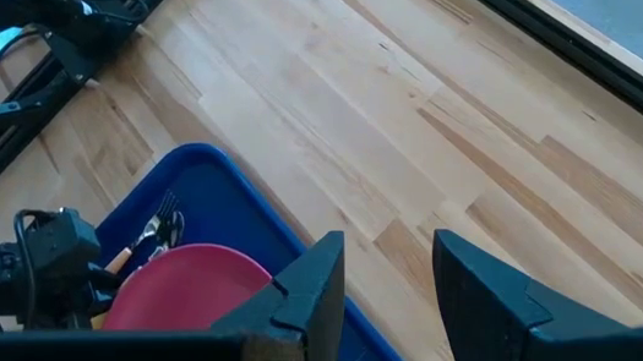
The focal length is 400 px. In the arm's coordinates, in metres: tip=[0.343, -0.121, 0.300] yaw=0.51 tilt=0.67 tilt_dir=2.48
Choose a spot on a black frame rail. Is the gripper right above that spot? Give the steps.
Black frame rail: at (621, 80)
Where the gripper would land: (459, 270)
Offset right in the picture ≈ 0.164 m
Offset up in the picture ≈ 0.177 m
Picture right, in the arm's axes = (cos(yaw), sin(yaw)) = (cos(0.51), sin(0.51)) = (0.873, 0.488)
Picture up, in the arm's axes = (-sin(yaw), cos(yaw)) = (-0.488, 0.873)
Move = offset right × picture right + offset up × picture up = 0.164 × (0.873, 0.488) + 0.177 × (-0.488, 0.873) = (0.057, 0.235) m
Goal = tip + move = (0.343, -0.121) + (0.057, 0.235) = (0.400, 0.114) m
Distance to move = √(0.057² + 0.235²) = 0.242 m
Lined up (within 0.02 m)? 0.242 ≥ 0.02, so no
